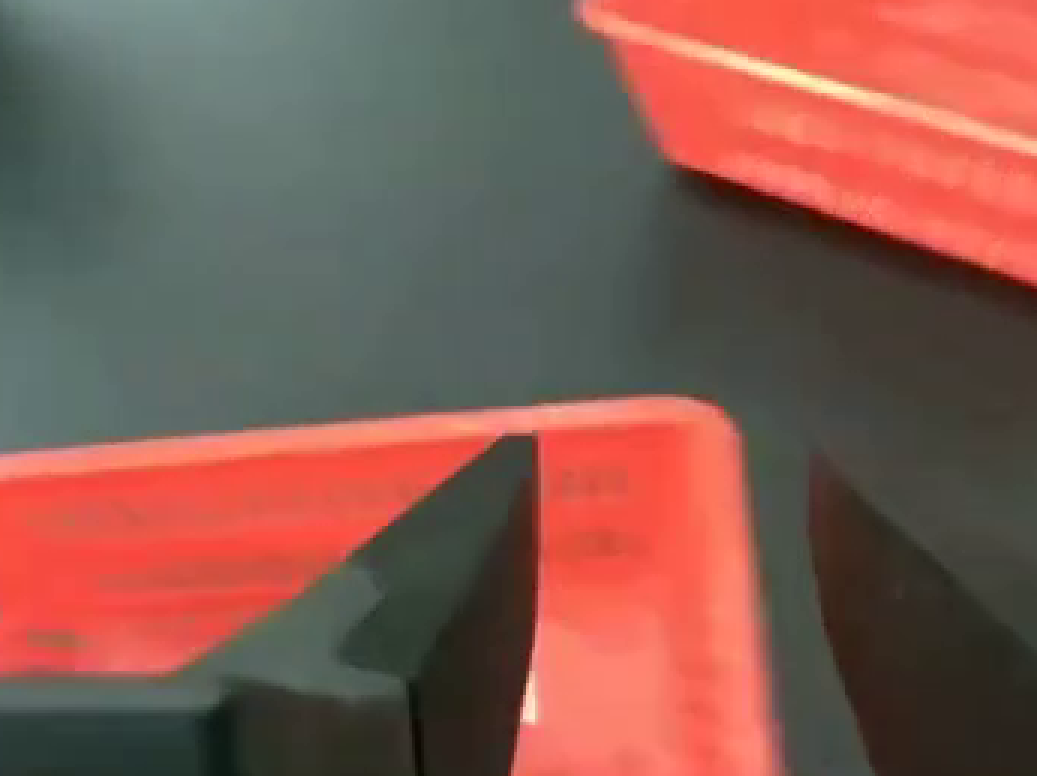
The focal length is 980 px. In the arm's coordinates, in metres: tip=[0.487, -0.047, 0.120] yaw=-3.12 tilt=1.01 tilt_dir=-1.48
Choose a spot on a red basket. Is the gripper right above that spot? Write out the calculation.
Red basket: pixel (996, 16)
Going straight down, the gripper lands at: (701, 720)
Gap right in the picture ≈ 0.099 m
Gap up in the picture ≈ 0.184 m
Picture right, in the arm's axes = (cos(yaw), sin(yaw)) = (cos(-3.12), sin(-3.12)) = (-1.000, -0.022)
Picture up, in the arm's axes = (-sin(yaw), cos(yaw)) = (0.022, -1.000)
Move = gap right × picture right + gap up × picture up = 0.099 × (-1.000, -0.022) + 0.184 × (0.022, -1.000) = (-0.095, -0.186) m
Goal = tip + move = (0.487, -0.047) + (-0.095, -0.186) = (0.392, -0.233) m
Length of the move = √((-0.095)² + (-0.186)²) = 0.209 m
Lined up (within 0.02 m)? 0.209 ≥ 0.02, so no
